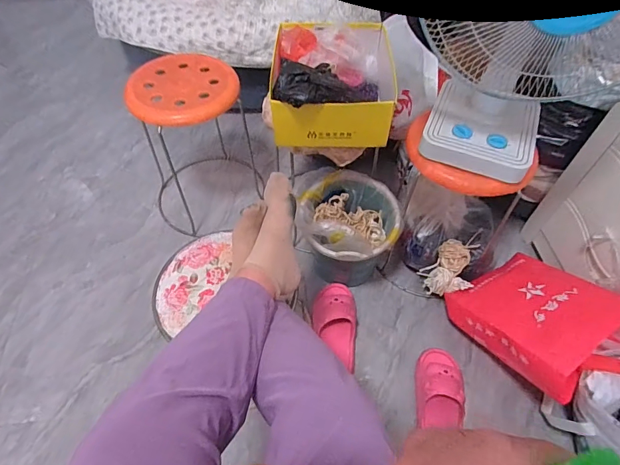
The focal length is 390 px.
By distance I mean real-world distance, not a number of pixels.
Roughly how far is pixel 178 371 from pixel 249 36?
128.4 cm

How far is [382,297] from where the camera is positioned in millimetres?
1129

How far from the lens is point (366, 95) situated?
0.981 metres

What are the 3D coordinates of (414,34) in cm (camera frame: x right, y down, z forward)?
(28.9, -54.9, 109.5)

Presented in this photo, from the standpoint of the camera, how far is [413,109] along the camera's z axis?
114.9 centimetres

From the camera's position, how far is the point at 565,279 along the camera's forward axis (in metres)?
0.960

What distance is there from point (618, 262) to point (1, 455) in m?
1.489

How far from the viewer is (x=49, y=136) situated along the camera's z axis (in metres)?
1.606

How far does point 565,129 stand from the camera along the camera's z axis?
3.572 ft

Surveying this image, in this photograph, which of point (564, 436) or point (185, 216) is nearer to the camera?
point (564, 436)

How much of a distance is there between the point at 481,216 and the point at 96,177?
1.327 metres

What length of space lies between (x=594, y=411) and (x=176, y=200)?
1.261 m

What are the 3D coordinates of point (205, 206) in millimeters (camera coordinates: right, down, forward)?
(-344, -84, 1296)

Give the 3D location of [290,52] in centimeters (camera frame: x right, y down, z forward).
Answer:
(-4.6, -42.6, 93.2)

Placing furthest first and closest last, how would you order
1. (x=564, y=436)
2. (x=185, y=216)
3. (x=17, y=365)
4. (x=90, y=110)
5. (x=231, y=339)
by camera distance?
(x=90, y=110) > (x=185, y=216) > (x=17, y=365) > (x=564, y=436) > (x=231, y=339)

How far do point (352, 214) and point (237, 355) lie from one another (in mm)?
653

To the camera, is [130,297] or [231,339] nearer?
[231,339]

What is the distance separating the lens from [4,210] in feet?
4.436

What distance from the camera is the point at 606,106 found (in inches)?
39.69

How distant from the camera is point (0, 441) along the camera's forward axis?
92.1 centimetres

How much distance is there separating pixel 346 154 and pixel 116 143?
3.560ft

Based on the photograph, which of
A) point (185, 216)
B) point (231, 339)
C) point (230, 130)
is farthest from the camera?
point (230, 130)

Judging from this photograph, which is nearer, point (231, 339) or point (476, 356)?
point (231, 339)
